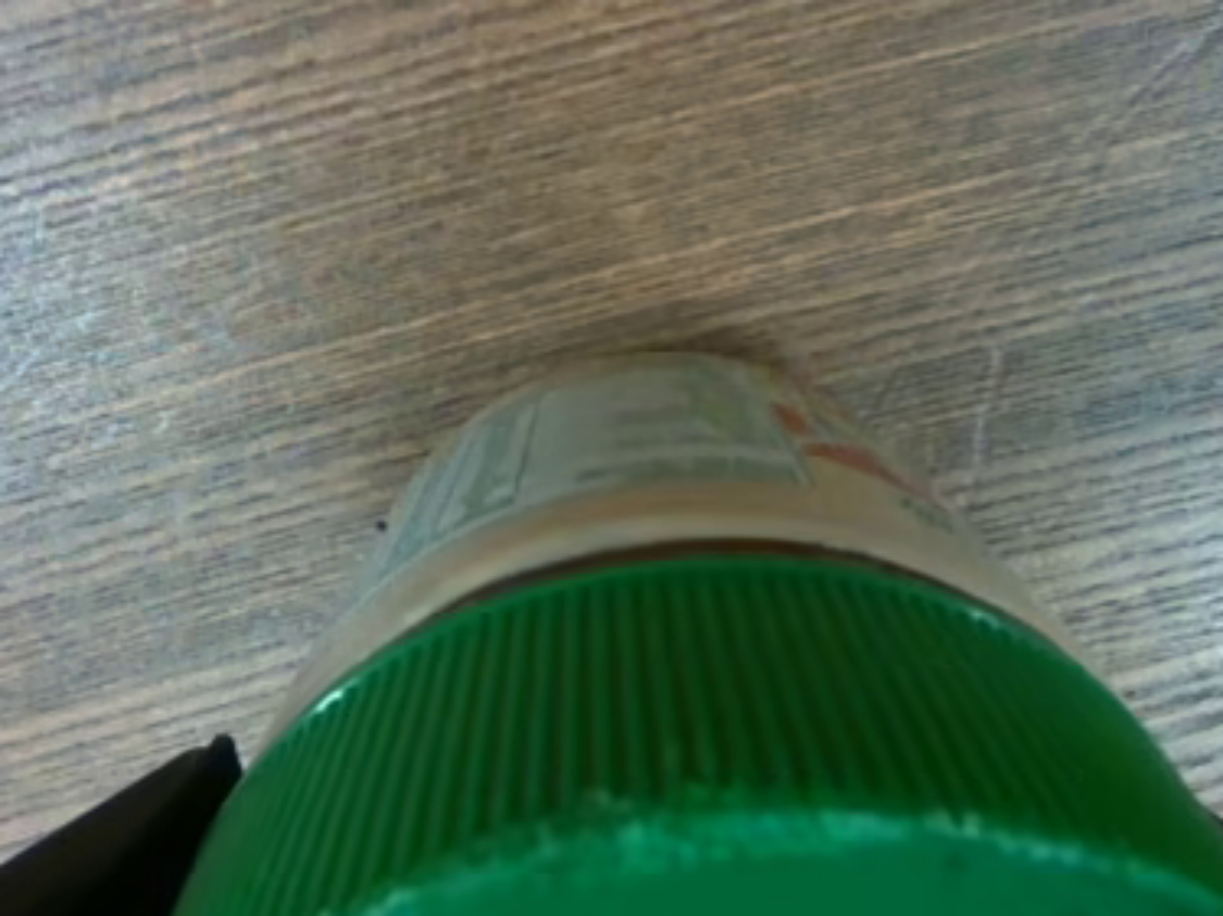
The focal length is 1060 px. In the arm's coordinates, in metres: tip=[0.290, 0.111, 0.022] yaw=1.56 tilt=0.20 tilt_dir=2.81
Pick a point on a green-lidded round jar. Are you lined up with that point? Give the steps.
Green-lidded round jar: at (712, 770)
Spot straight below the gripper: (637, 636)
Error right in the picture ~ 0.001 m
Error up in the picture ~ 0.028 m, ignoring height (the point only appears below the landing spot because of the viewpoint)
Picture right, in the arm's axes = (cos(yaw), sin(yaw)) = (cos(1.56), sin(1.56)) = (0.011, 1.000)
Picture up, in the arm's axes = (-sin(yaw), cos(yaw)) = (-1.000, 0.011)
Move = error right * picture right + error up * picture up = 0.001 * (0.011, 1.000) + 0.028 * (-1.000, 0.011) = (-0.028, 0.001) m
Goal = tip + move = (0.290, 0.111) + (-0.028, 0.001) = (0.262, 0.112) m
Length of the move = sqrt((-0.028)**2 + 0.001**2) = 0.028 m
Lined up (within 0.02 m)? 0.028 >= 0.02, so no
